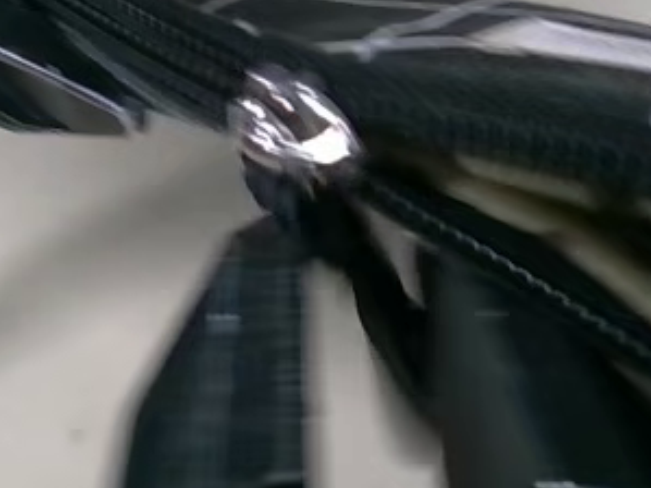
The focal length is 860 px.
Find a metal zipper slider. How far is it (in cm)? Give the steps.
Location: (288, 127)
Opposite edges: (235, 99), (359, 161)
Size in the image = sqrt((359 - 235)^2 + (161 - 99)^2) = 139 px
True size: about 1.4 cm
Depth = focal length * true size / size in the image = 860 * 1.4 / 139 = 8.7 cm
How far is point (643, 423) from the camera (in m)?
0.065
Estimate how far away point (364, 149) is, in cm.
8.0
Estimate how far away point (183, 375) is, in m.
0.068
